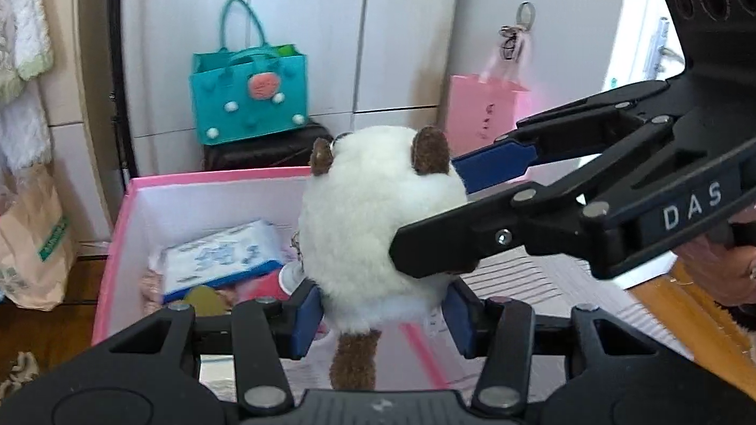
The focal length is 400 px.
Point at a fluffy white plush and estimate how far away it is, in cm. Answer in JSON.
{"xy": [372, 193], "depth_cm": 13.6}
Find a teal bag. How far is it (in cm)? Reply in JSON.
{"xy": [248, 94], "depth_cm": 91.7}
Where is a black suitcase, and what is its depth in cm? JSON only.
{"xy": [286, 149], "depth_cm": 100.2}
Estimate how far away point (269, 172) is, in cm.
39.5
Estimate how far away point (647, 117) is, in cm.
12.9
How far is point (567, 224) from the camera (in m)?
0.100
